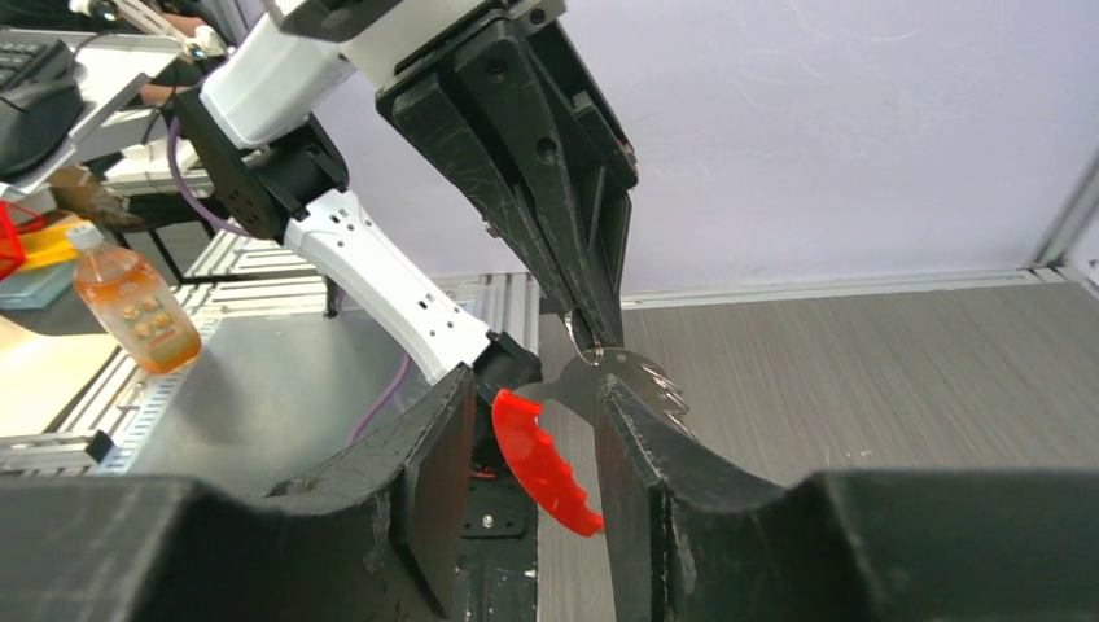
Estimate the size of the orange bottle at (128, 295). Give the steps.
True size: about 20.1 cm
Endpoints: (75, 226), (181, 365)
Size in the image = sqrt((181 - 75)^2 + (365 - 226)^2) = 175 px
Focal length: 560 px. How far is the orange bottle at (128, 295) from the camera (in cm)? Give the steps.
Depth = focal length * true size / size in the image = 560 * 20.1 / 175 = 64.3 cm
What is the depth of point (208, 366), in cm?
74.1
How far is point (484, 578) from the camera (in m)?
0.500
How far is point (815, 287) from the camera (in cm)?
79.4
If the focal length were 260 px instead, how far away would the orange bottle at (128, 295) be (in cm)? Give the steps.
Depth = focal length * true size / size in the image = 260 * 20.1 / 175 = 29.9 cm
